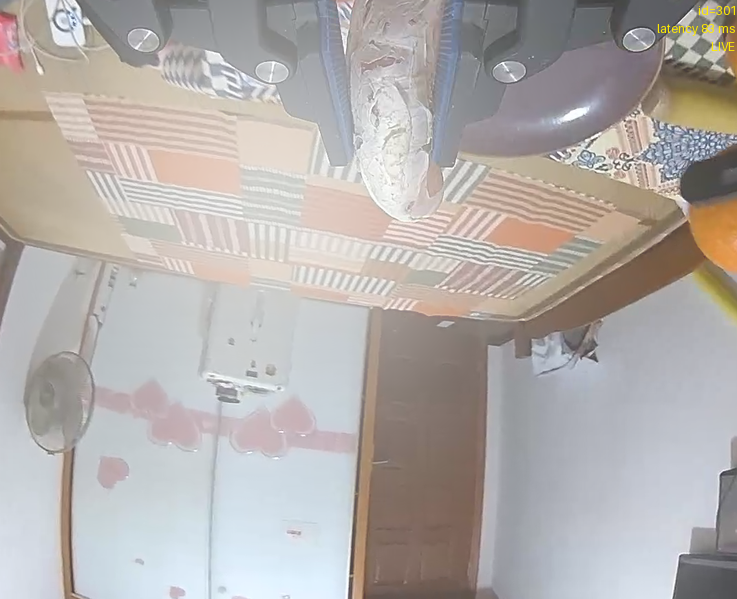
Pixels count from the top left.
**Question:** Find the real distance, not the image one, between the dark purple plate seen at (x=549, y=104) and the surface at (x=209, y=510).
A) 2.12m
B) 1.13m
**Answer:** A

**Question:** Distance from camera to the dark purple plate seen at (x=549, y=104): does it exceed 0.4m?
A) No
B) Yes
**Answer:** A

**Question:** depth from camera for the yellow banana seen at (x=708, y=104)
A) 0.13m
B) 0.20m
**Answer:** B

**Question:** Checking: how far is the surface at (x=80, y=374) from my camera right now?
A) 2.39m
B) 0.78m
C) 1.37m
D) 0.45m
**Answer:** C

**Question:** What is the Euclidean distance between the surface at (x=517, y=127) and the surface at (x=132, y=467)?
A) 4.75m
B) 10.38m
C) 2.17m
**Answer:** C

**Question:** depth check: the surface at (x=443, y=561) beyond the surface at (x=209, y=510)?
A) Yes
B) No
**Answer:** A

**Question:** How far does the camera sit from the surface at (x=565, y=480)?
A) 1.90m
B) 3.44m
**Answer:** A

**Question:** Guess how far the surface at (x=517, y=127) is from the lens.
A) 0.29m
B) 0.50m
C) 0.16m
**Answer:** A

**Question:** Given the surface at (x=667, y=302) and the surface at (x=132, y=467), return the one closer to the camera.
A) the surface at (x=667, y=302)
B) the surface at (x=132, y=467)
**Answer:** A

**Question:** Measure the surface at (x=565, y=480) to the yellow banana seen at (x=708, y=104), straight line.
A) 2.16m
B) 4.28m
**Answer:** A

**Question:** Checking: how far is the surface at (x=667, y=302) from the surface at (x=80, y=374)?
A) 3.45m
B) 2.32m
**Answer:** B

